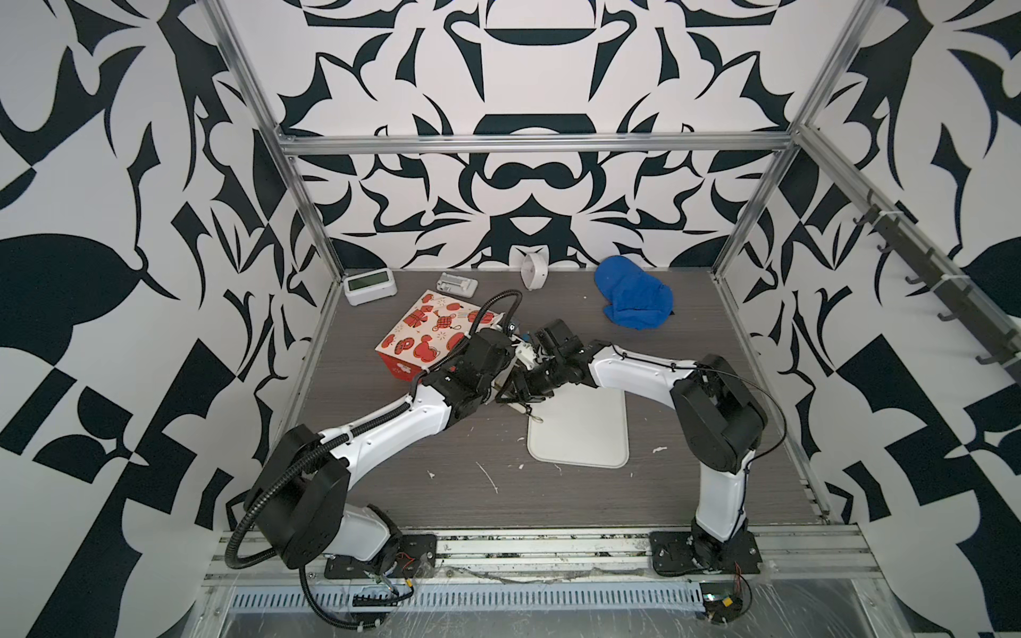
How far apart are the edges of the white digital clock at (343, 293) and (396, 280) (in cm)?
14.9
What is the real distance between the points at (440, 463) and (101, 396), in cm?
55.4
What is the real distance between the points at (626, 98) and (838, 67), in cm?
41.4
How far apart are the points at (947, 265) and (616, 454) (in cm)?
63.0
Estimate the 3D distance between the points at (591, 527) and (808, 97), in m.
1.016
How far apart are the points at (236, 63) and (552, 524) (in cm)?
110.8
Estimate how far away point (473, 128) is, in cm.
94.5
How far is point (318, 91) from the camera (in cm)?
87.0
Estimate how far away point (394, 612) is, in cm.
69.4
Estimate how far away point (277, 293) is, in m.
0.975
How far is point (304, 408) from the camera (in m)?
0.957
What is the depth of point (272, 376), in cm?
95.8
